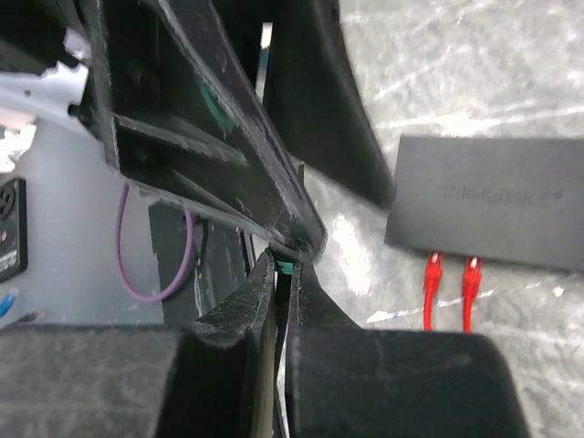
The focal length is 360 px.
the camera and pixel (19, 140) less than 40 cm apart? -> no
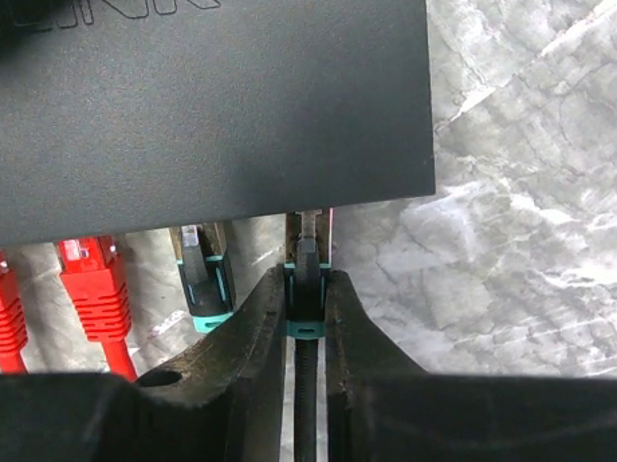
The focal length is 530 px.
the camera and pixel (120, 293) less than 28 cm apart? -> yes
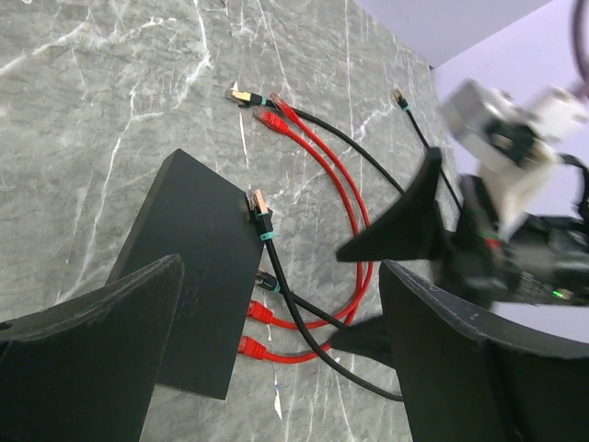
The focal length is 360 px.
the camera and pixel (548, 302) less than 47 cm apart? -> yes
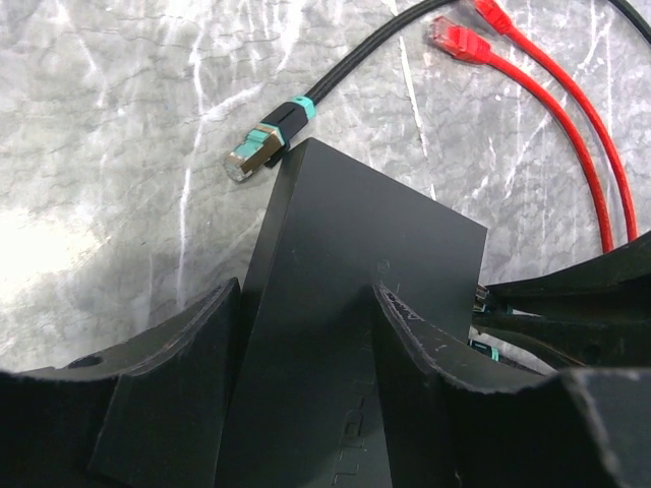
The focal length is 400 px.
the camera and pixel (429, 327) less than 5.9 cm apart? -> no
